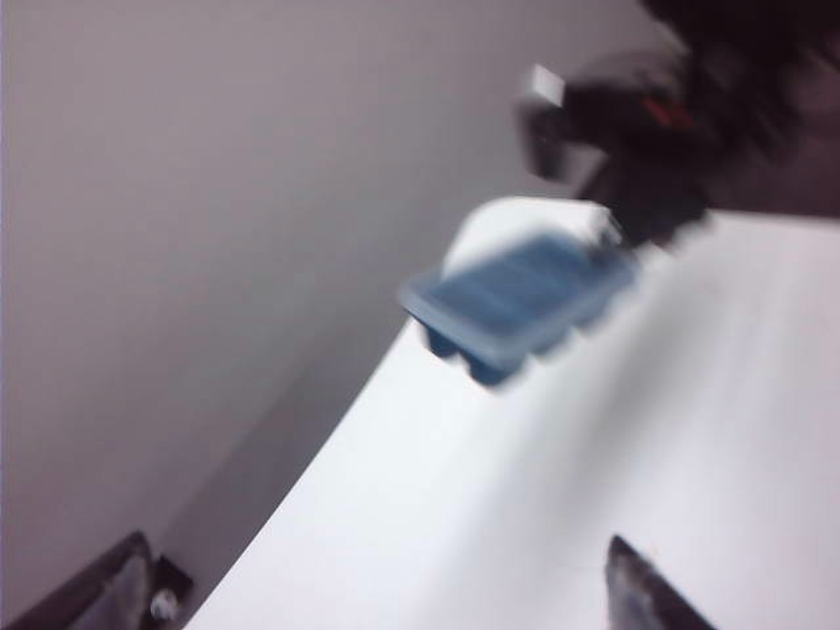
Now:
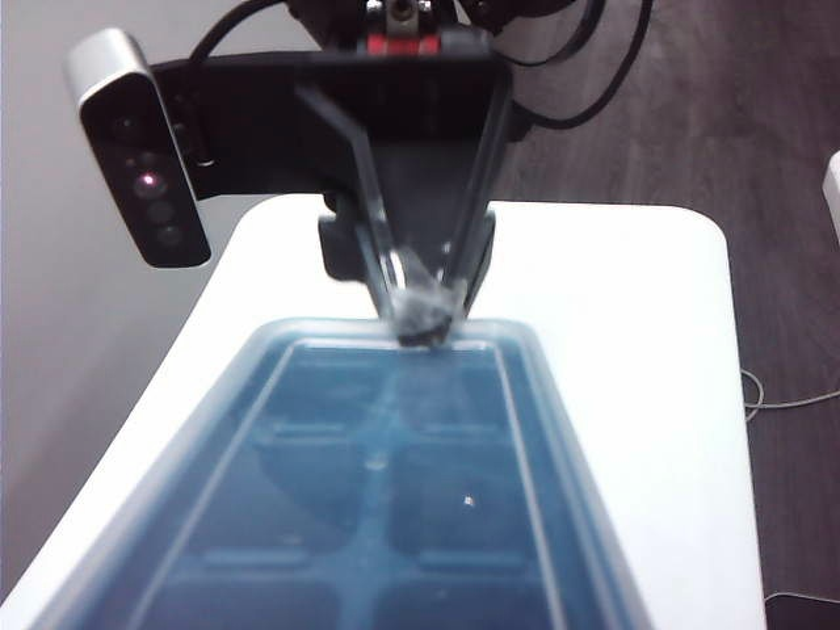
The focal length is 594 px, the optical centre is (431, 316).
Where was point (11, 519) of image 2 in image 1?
[244, 456]
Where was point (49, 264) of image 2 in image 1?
[299, 244]
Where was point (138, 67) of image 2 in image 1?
moved
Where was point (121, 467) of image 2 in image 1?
[367, 419]
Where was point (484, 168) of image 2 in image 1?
moved
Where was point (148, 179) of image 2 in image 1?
moved
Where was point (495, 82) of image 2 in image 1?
moved
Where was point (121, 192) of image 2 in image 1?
moved
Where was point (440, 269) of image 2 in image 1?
moved
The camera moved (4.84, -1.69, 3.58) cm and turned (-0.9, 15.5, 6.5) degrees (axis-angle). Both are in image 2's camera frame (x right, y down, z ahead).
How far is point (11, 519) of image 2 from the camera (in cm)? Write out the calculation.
In image 1: (244, 456)
Lens distortion: small
With the camera's turn undone = (244, 456) rotated by (0.9, -15.5, -6.5) degrees = (67, 497)
Disparity in x = 67 - 11 = 56 px
Pixels from centre = 67 - 431 = -364 px
Depth = (focal length * move right - pixels from centre * move ahead) / disparity = (594 * 4.84 - (-364) * 3.58) / 56 = (2874.96 - (-1303.12)) / 56 = 4178.08 / 56 = 74.6 cm
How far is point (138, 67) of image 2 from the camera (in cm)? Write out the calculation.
In image 1: it moved, so can't triangulate
Depth by eye: about 17.1 cm
